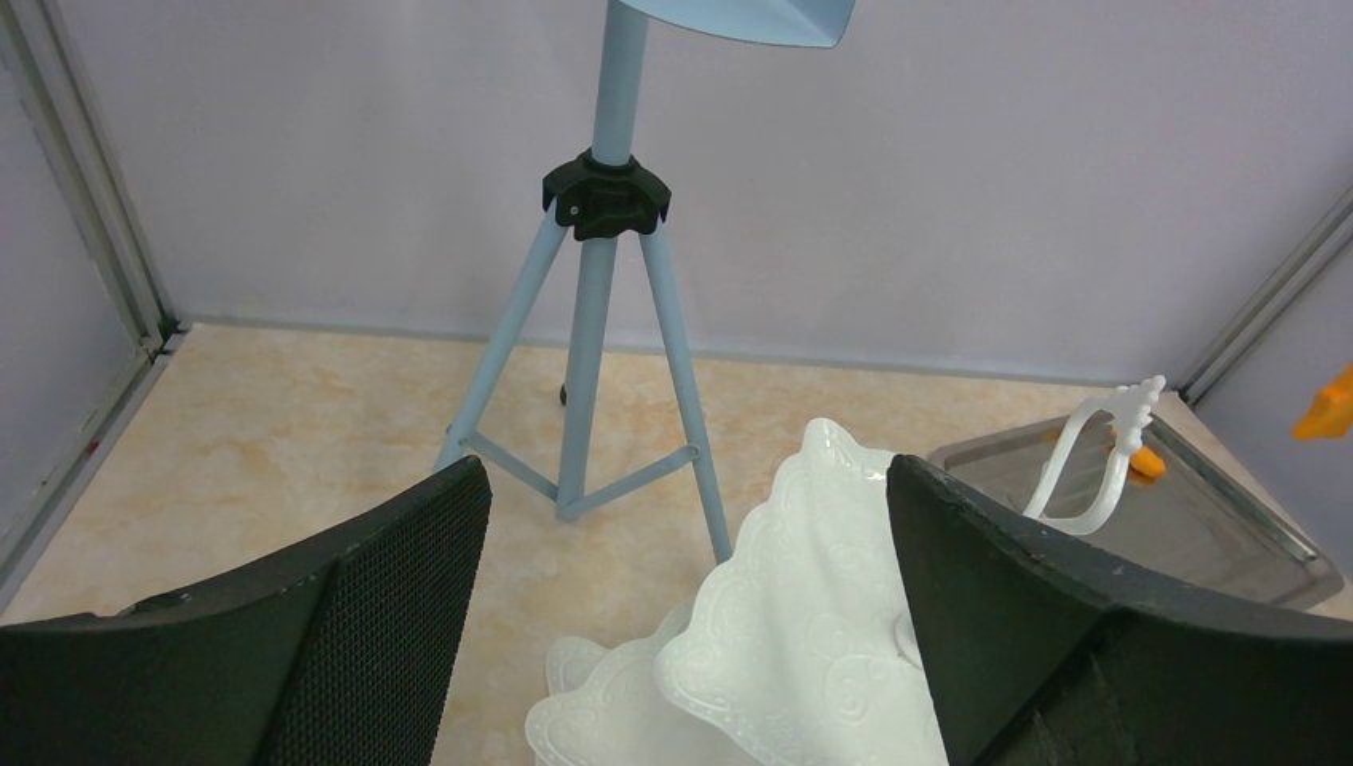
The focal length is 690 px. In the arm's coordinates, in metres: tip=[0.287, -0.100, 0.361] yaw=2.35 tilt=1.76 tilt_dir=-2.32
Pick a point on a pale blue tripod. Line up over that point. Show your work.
Pale blue tripod: pixel (608, 198)
Going straight down, the gripper lands: below the image
Offset right in the image ≈ -0.032 m
Offset up in the image ≈ 0.211 m
Image right, in the arm's axes = (cos(yaw), sin(yaw)) = (cos(2.35), sin(2.35)) = (-0.703, 0.711)
Image up, in the arm's axes = (-sin(yaw), cos(yaw)) = (-0.711, -0.703)
Move = offset right × image right + offset up × image up = -0.032 × (-0.703, 0.711) + 0.211 × (-0.711, -0.703) = (-0.128, -0.171) m
Target = tip + move = (0.287, -0.100) + (-0.128, -0.171) = (0.159, -0.271) m
Distance to move = √((-0.128)² + (-0.171)²) = 0.214 m
Already lined up (within 0.02 m)? 0.214 ≥ 0.02, so no
